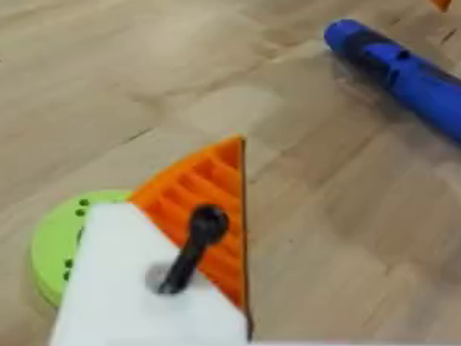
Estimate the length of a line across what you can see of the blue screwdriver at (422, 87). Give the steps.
Actual span ≈ 4.5 cm
Endpoints: (408, 109), (437, 67)
Span in pixels = √((437 - 408)² + (109 - 67)²) = 51 px
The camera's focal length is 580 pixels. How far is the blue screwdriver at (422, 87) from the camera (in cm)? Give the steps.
Distance = focal length × actual span / span in pixels = 580 × 4.5 / 51 = 51.2 cm
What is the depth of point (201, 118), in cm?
48.5
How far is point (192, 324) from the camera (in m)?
0.139
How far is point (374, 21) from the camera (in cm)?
68.4
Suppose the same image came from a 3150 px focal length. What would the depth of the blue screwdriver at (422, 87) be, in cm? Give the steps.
Distance = focal length × actual span / span in pixels = 3150 × 4.5 / 51 = 277.9 cm
